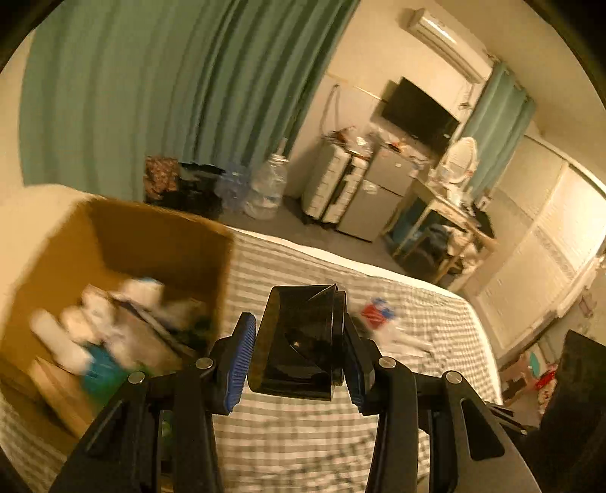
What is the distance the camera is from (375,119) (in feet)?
5.146

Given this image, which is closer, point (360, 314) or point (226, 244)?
point (226, 244)

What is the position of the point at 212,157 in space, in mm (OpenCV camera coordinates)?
(-721, -901, 1830)

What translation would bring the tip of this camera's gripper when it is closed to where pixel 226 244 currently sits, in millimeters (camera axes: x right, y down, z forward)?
(-76, -52, 125)

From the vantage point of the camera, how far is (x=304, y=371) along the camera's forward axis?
0.327 ft

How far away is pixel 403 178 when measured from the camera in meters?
1.547

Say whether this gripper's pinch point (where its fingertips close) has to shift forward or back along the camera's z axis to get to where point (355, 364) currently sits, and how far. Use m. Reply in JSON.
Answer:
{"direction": "back", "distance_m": 0.049}

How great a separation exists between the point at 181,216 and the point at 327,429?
33.7 cm

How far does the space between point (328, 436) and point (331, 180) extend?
1.526m

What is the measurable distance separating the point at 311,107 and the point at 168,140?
111.3 centimetres

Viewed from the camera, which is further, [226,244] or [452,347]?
[452,347]

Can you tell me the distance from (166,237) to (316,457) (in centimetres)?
34.5

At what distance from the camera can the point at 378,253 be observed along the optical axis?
1879mm

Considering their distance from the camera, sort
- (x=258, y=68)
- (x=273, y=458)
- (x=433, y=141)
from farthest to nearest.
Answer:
(x=433, y=141)
(x=258, y=68)
(x=273, y=458)

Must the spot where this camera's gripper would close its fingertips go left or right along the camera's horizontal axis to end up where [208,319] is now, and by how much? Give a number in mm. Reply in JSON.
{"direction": "left", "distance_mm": 105}

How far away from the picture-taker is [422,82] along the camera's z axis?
1.297 m

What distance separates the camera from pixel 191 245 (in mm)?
262

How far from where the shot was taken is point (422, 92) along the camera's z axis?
51.79 inches

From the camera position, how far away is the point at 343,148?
1462mm

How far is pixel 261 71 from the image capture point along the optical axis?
4.433 ft

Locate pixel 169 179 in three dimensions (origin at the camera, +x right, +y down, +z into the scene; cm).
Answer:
(-83.9, -53.8, 135.3)

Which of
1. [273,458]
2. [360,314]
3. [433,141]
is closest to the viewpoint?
[273,458]

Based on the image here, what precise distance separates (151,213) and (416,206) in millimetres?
2040

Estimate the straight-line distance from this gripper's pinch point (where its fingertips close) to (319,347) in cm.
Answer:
2.8

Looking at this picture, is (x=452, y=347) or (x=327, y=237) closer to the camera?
(x=452, y=347)

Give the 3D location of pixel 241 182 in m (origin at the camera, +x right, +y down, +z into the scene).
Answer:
(-0.353, -0.514, 1.468)

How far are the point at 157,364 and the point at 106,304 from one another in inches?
4.27
